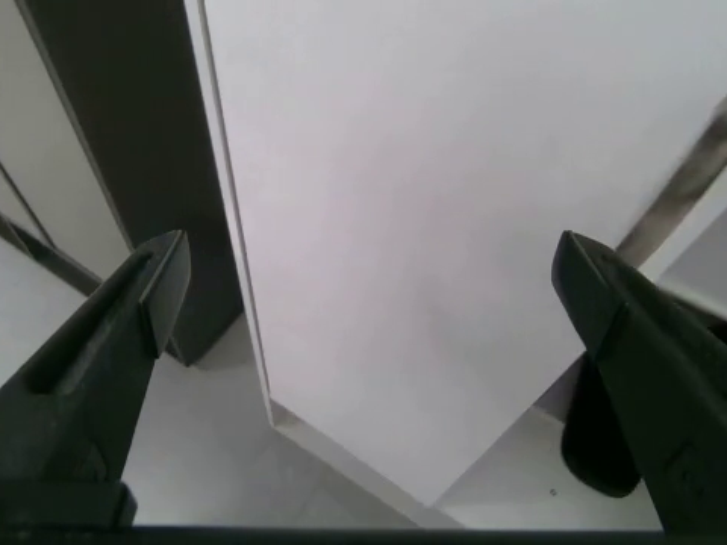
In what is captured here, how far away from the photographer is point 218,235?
75.5 cm

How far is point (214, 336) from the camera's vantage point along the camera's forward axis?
2.638 feet

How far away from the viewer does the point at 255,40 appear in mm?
307

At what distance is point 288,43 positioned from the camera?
295mm

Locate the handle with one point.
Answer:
[692,167]
